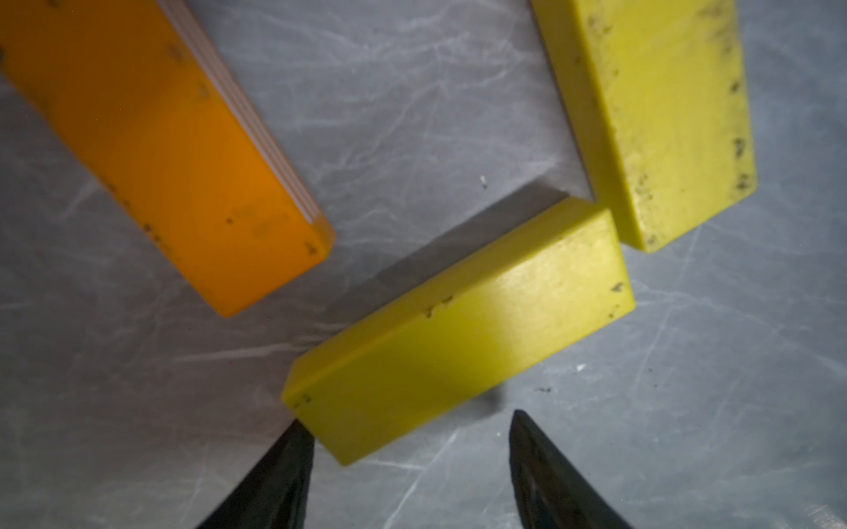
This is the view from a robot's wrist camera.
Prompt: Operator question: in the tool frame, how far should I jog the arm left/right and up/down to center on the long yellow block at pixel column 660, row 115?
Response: Move 51 mm right and 86 mm up.

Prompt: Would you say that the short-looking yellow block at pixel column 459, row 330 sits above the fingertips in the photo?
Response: Yes.

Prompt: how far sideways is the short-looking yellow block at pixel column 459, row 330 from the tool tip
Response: It comes to 11 mm right.

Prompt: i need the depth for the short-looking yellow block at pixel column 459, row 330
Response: It's roughly 72 mm from the lens.

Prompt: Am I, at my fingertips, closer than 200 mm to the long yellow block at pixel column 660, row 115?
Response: yes

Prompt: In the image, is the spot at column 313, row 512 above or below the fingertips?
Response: The spot at column 313, row 512 appears below the fingertips in the image.

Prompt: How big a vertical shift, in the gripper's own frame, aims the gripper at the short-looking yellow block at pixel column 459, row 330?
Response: Should be 41 mm up.

